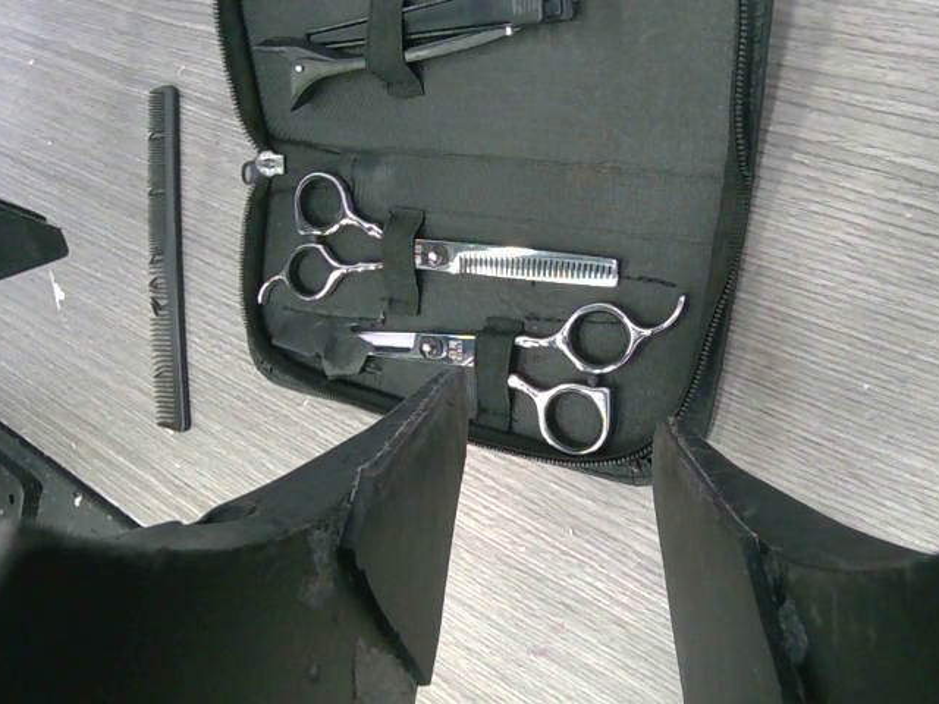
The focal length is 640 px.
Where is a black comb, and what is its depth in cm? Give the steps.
Position in the image: (165, 96)
Edges: (159, 88), (172, 429)
Size in the image = sqrt((172 - 159)^2 + (429 - 88)^2) = 341 px
True size ≈ 17.1 cm
Depth = focal length * true size / size in the image = 640 * 17.1 / 341 = 32.1 cm
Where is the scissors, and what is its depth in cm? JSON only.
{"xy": [437, 348], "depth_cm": 24.8}
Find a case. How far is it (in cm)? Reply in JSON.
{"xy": [558, 140], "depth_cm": 22.1}
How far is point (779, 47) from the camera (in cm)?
19.9
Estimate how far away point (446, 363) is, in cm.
24.8
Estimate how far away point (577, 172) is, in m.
0.22
